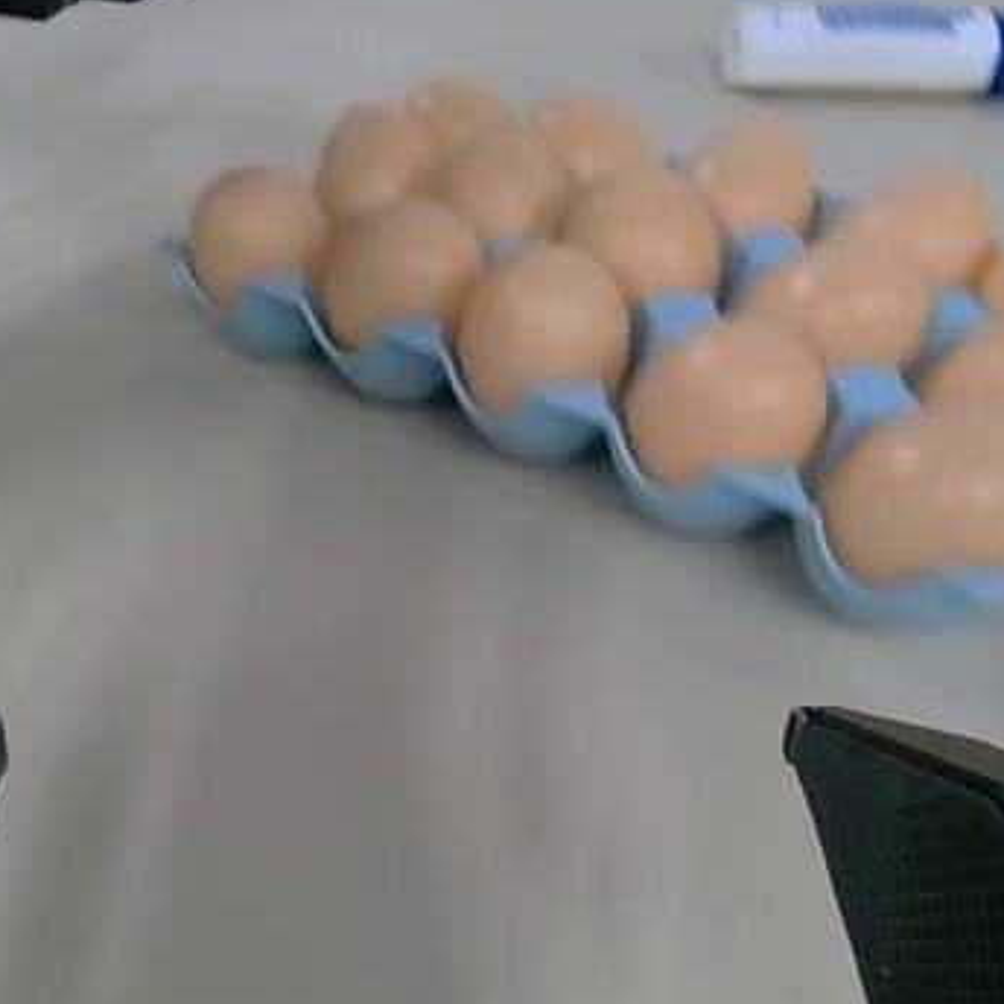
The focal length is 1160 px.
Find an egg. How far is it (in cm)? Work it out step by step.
Position in the image: (544, 322)
Edges: (458, 342), (626, 306)
Span in pixels = sqrt((626 - 458)**2 + (342 - 306)**2) = 172 px
Actual span ~ 4.0 cm
Distance from the camera = focal length * actual span / span in pixels = 1160 * 4.0 / 172 = 27.0 cm
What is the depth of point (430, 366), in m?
0.30
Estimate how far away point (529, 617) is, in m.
0.26
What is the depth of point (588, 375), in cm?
27.0
